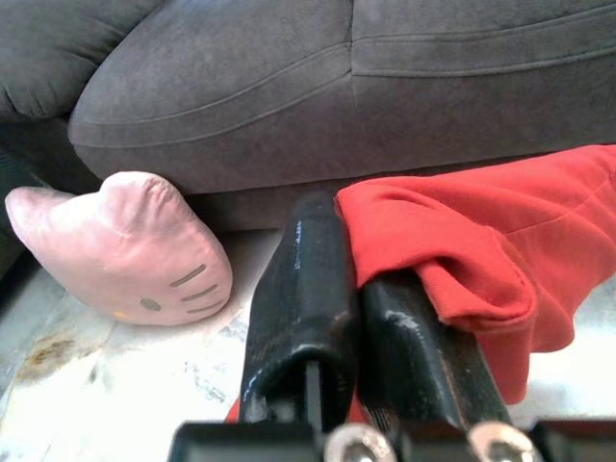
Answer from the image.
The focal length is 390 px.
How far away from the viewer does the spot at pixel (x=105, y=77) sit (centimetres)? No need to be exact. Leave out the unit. 65
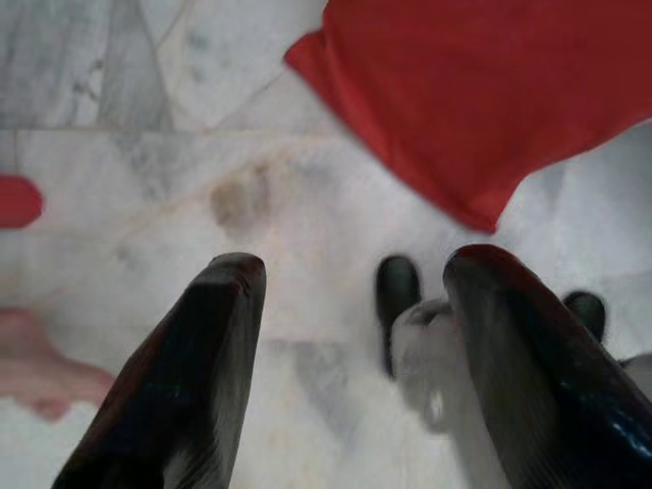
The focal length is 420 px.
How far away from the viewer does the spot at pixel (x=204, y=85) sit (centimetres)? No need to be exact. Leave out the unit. 64
